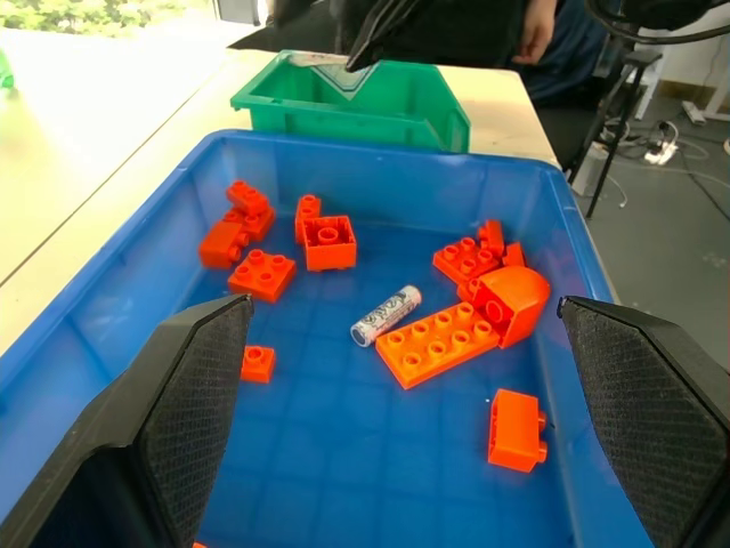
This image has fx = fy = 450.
please estimate depth for the long orange brick @ column 438, row 341
22.9 cm

For the surface at column 76, row 191 and the surface at column 294, row 477, whose distance to the camera is larger?
The surface at column 76, row 191

What distance separates the surface at column 461, row 260 from the camera?
28.4 cm

What distance separates the surface at column 306, row 424 from the camera?
20.7 cm

The surface at column 512, row 347 is how far from the camera?
24.4 cm

